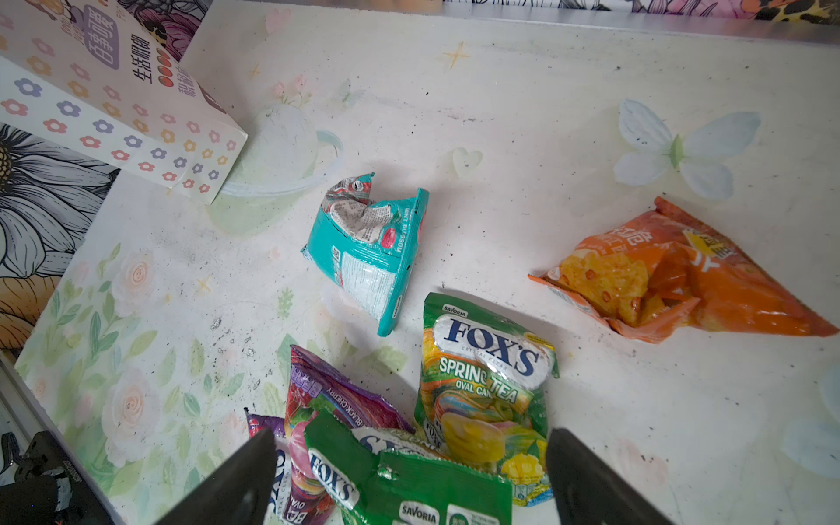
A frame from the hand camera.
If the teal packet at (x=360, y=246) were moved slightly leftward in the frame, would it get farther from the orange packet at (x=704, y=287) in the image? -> Yes.
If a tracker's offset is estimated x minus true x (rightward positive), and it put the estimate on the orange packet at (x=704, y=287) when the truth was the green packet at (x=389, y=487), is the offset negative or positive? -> Positive.
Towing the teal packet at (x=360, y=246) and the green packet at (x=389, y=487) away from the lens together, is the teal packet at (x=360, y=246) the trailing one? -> No.
